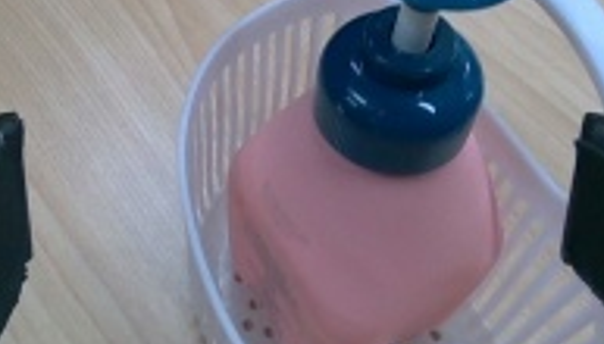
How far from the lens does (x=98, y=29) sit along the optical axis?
32.4 centimetres

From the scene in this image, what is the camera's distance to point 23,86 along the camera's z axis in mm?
303

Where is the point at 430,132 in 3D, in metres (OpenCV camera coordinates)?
(0.027, -0.009, 0.150)

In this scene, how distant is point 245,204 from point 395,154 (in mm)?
59

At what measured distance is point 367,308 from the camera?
0.182 m

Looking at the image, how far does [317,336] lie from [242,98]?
0.269 ft

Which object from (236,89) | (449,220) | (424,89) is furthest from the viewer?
(236,89)

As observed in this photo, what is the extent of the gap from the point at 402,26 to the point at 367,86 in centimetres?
1.6

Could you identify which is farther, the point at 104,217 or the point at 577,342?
the point at 104,217

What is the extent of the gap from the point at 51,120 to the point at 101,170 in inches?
1.43

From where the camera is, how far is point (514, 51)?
33.6cm

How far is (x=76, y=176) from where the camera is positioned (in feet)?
0.926

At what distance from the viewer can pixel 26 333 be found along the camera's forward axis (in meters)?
0.249

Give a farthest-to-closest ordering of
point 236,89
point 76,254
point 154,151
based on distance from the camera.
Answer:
1. point 154,151
2. point 76,254
3. point 236,89

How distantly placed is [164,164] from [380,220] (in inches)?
5.60

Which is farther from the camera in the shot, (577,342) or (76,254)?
(76,254)

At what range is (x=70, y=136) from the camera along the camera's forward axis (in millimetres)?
292

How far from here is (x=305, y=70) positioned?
0.239m

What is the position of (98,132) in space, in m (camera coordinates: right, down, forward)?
(-0.090, -0.017, 0.294)

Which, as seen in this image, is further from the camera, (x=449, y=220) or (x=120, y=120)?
(x=120, y=120)

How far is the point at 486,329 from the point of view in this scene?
0.253m

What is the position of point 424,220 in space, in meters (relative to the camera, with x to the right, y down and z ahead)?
(0.029, 0.011, 0.172)

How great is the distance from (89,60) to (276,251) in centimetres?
17.2
